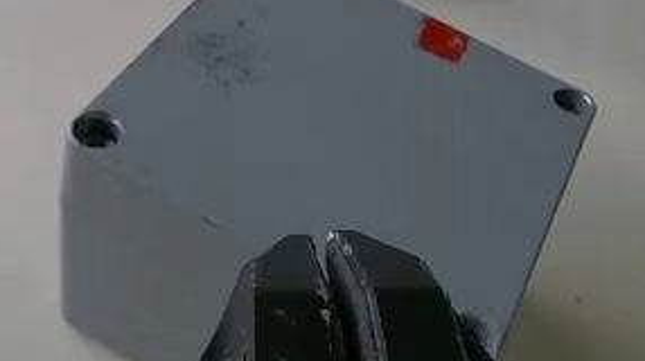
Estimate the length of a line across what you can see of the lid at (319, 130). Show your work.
Physical size ≈ 7.5 cm
Edge pixels: (146, 48), (544, 236)
Size in the image = √((544 − 146)² + (236 − 48)²) = 440 px
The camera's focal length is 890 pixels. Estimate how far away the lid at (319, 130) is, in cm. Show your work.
Distance = focal length × physical size / size in the image = 890 × 7.5 / 440 = 15.2 cm
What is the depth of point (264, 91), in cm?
15.5
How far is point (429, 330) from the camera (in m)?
0.071
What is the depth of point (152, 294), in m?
0.155
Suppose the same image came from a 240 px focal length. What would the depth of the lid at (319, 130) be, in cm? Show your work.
Distance = focal length × physical size / size in the image = 240 × 7.5 / 440 = 4.1 cm
